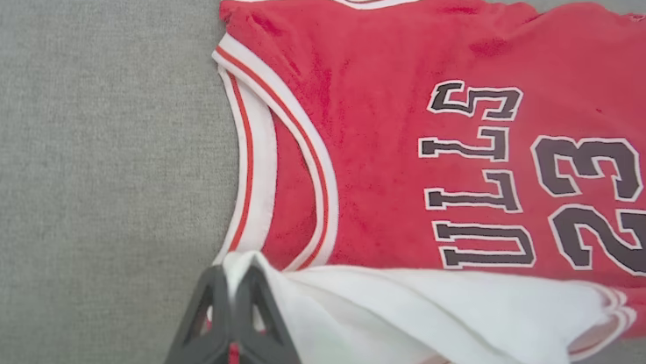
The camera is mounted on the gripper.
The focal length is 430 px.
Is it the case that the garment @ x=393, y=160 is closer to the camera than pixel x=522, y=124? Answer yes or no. Yes
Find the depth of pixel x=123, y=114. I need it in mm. About 242 mm
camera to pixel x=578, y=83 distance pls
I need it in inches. About 13.5 in
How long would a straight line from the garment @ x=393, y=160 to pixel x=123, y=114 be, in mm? About 163 mm
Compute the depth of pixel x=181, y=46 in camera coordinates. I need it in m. About 0.276 m
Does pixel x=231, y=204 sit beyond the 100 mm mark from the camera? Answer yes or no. Yes
